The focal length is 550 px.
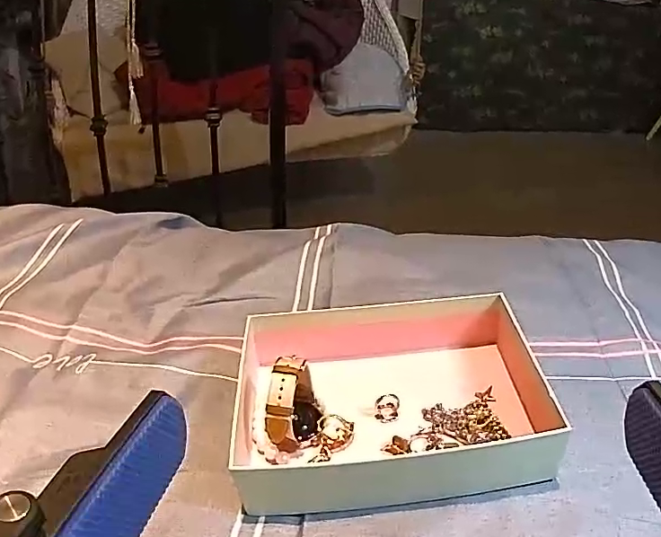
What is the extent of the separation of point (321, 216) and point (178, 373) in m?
1.411

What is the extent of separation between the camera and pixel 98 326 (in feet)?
1.567

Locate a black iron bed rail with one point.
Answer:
[47, 6]

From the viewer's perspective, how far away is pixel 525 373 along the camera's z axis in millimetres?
365

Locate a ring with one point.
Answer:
(386, 406)

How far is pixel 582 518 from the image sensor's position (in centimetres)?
29.2

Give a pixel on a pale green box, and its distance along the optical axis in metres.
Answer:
(398,477), 0.302 metres

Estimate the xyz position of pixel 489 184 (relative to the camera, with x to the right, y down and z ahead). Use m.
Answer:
(0.608, -0.323, 2.047)

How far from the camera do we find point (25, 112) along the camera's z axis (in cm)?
204.1

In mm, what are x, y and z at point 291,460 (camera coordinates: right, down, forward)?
(-28, 128, 354)

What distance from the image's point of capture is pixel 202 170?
1489 millimetres

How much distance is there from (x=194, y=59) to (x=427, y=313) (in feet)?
4.519

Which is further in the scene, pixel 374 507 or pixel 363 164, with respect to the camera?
pixel 363 164

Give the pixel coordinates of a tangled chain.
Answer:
(469, 423)

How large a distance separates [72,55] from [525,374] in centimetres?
165.0

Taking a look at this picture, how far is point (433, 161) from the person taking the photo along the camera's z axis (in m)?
2.257

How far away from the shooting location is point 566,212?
6.044 feet

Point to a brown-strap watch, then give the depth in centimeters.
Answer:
[284,401], 34.1 centimeters

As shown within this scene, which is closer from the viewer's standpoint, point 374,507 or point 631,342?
point 374,507

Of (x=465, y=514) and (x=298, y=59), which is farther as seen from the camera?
(x=298, y=59)

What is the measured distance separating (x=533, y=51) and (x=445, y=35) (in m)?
0.472

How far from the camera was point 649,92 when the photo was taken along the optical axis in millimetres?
2585
